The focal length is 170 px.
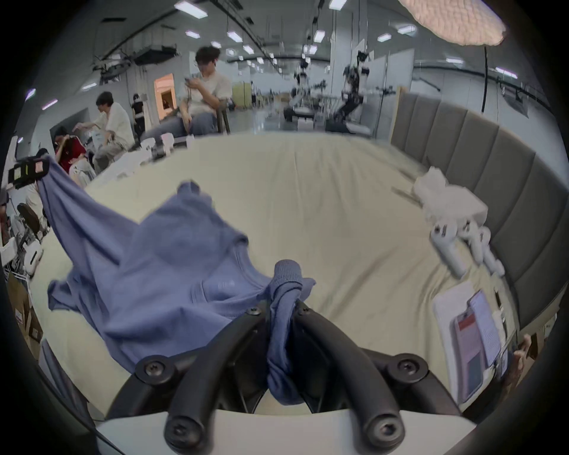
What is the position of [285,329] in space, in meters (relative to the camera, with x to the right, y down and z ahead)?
(0.000, 0.058, 0.085)

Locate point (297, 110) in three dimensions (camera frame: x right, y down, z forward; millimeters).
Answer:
(286, -2618, 3168)

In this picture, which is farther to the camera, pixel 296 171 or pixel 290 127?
pixel 290 127

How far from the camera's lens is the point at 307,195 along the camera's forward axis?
1.228ft

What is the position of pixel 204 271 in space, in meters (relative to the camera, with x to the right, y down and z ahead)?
(-0.113, 0.060, 0.214)

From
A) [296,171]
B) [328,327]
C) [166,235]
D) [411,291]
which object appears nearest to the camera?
[328,327]

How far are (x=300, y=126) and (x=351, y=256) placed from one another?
132.56 inches

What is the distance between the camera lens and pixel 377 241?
0.28 metres

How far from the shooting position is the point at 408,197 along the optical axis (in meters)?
0.39

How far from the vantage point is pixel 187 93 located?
3.302 ft

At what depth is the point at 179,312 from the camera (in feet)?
0.47

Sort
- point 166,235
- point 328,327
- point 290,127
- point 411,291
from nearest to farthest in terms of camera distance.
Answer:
point 328,327
point 411,291
point 166,235
point 290,127

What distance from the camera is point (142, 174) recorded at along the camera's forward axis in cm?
49.7

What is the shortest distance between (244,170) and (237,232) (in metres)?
0.27

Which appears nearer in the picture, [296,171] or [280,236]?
[280,236]

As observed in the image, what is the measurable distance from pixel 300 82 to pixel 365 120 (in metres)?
1.66

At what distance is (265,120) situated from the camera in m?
3.77

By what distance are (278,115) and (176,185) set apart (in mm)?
4956

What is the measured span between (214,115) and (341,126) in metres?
1.73

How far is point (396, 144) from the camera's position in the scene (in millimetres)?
754

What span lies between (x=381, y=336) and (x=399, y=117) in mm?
1046

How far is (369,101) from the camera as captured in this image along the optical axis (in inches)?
103.05

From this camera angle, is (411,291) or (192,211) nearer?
(411,291)
